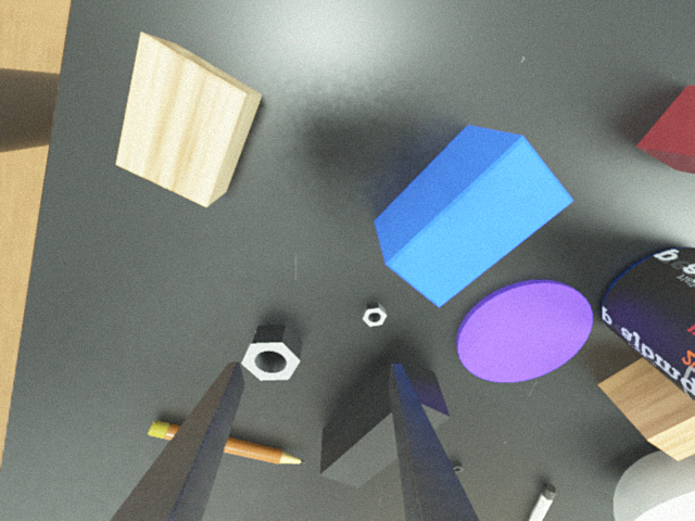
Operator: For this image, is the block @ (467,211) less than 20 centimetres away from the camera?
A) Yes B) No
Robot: A
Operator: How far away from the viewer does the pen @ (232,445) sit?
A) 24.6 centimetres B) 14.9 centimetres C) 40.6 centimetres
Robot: A
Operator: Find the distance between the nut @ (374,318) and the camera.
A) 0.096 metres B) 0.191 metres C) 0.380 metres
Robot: B
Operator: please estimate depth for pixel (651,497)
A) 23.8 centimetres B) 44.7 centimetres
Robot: A
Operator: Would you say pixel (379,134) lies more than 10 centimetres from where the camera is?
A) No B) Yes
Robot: B
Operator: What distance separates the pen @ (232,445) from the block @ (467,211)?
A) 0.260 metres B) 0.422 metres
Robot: A
